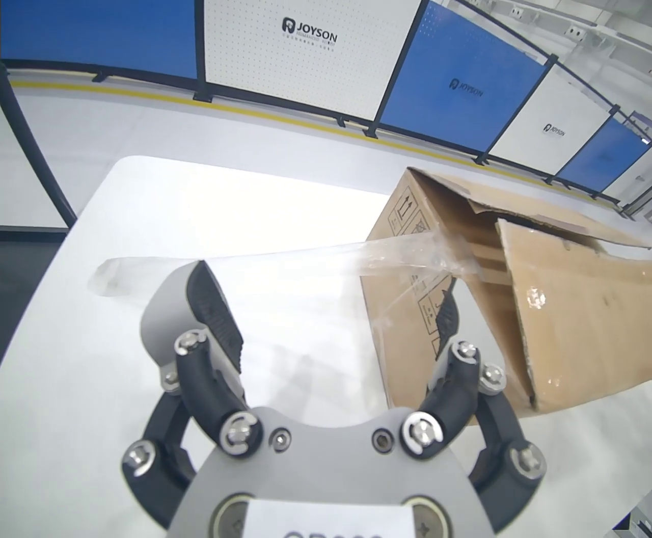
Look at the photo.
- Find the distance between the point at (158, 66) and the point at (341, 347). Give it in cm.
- I'd say 253 centimeters.
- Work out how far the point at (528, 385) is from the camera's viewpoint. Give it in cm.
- Estimated at 14 centimeters.
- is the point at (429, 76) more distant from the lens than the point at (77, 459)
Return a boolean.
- True
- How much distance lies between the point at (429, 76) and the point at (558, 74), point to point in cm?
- Looks like 142 centimeters.
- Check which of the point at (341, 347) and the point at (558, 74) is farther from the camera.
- The point at (558, 74), it's more distant.
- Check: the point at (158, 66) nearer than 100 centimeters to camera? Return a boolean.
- False
